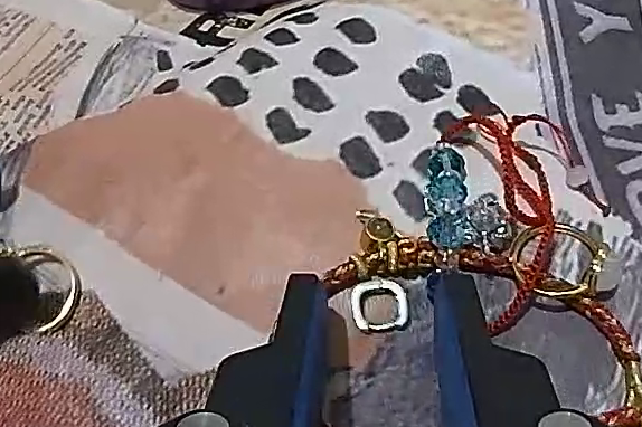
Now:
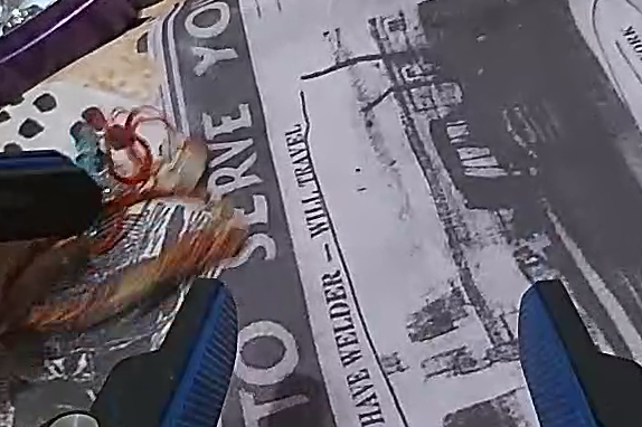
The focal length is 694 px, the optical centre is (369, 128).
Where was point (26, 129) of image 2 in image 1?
[326, 61]
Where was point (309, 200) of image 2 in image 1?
out of view
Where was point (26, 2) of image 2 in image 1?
out of view
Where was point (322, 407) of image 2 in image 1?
out of view
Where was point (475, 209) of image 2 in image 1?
out of view
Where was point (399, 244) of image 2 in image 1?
out of view
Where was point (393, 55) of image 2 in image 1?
out of view
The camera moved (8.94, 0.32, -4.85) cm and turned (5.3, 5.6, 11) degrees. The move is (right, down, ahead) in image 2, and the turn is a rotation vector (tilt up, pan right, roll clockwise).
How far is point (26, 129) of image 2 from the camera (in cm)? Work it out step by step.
In image 1: (326, 61)
Lens distortion: too large to triangulate
Depth by eye ≈ 21.6 cm
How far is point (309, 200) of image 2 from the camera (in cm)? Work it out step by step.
In image 1: out of view, so can't triangulate
Depth by eye ≈ 18.3 cm
